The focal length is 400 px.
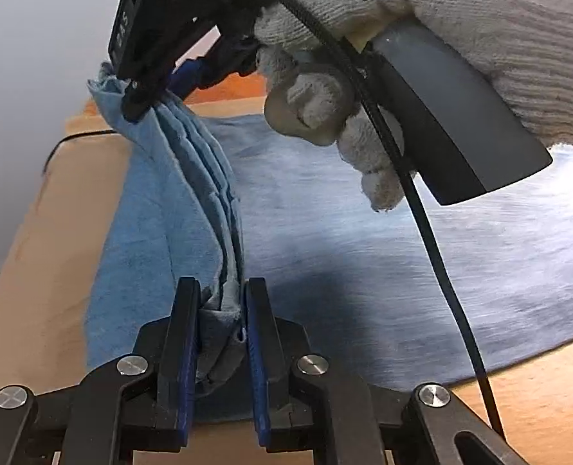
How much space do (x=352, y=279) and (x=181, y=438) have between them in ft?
0.40

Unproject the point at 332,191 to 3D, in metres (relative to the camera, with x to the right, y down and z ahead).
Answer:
(0.025, -0.022, 0.213)

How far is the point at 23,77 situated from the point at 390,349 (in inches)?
17.35

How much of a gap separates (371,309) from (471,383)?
5.3 centimetres

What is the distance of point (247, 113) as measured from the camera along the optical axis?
0.28m

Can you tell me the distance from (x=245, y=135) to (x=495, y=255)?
0.541ft

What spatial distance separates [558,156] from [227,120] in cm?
24.5

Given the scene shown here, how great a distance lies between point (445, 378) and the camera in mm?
135

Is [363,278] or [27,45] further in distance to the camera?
[27,45]

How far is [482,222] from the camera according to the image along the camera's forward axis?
191 mm

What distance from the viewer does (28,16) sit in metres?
0.30

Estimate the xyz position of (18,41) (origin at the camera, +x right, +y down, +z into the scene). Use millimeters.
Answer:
(-282, -201, 313)

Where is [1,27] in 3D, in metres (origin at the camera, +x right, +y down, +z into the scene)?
(-0.297, -0.214, 0.295)

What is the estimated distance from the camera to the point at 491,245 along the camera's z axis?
0.18 metres

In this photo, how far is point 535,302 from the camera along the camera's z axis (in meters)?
0.16

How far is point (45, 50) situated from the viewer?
330 mm

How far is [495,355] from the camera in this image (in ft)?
0.46

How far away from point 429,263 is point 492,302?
35 mm

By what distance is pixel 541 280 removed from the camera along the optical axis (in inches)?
6.48
